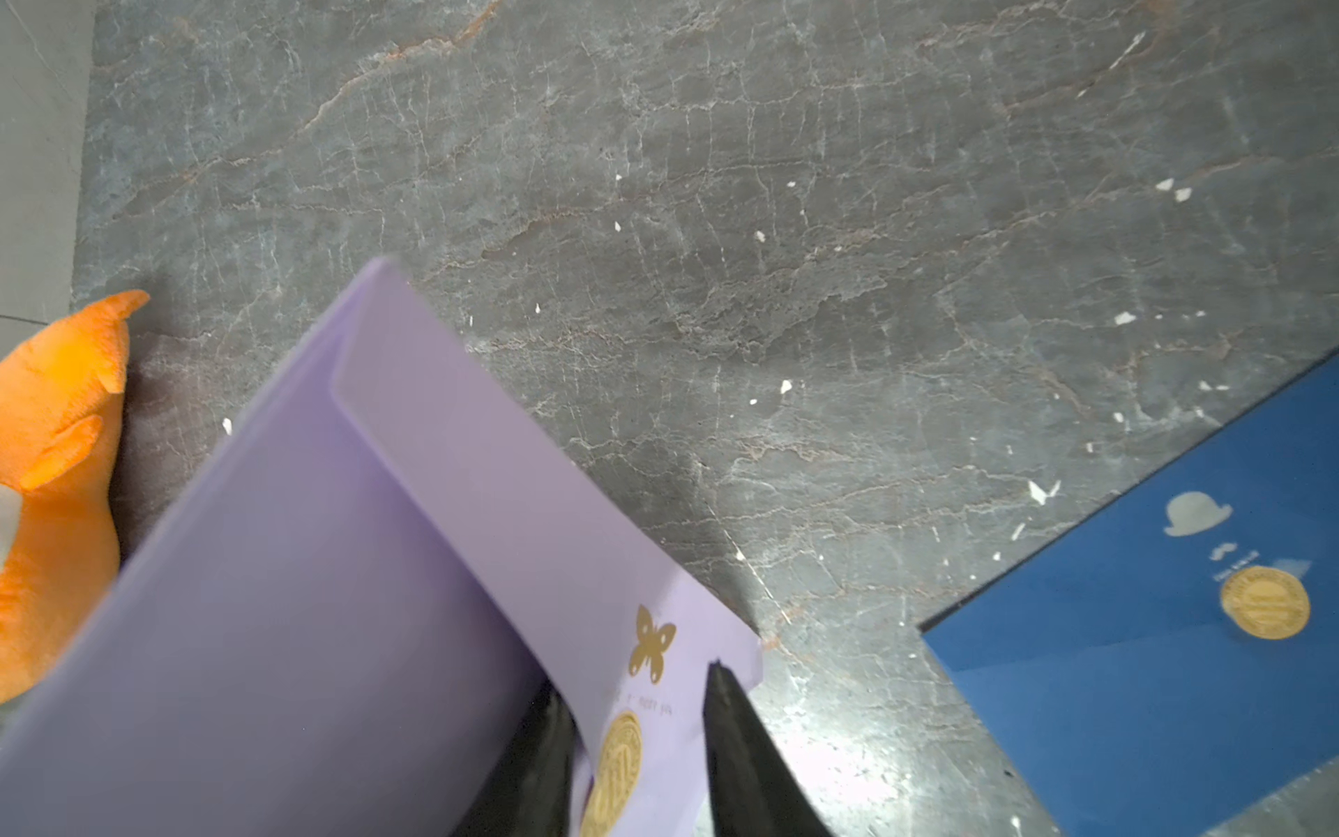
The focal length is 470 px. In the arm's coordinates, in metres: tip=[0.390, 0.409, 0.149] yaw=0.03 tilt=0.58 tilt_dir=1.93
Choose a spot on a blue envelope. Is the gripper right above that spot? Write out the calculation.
Blue envelope: at (1160, 616)
Going straight down, the gripper lands at: (705, 558)
Gap right in the picture ≈ 0.182 m
Gap up in the picture ≈ -0.012 m
Picture right, in the arm's axes = (cos(yaw), sin(yaw)) = (cos(0.03), sin(0.03)) = (1.000, 0.030)
Picture up, in the arm's axes = (-sin(yaw), cos(yaw)) = (-0.030, 1.000)
Move = gap right × picture right + gap up × picture up = 0.182 × (1.000, 0.030) + (-0.012) × (-0.030, 1.000) = (0.182, -0.007) m
Goal = tip + move = (0.390, 0.409) + (0.182, -0.007) = (0.572, 0.402) m
Length of the move = √(0.182² + (-0.007)²) = 0.182 m
Lined up (within 0.02 m)? 0.182 ≥ 0.02, so no
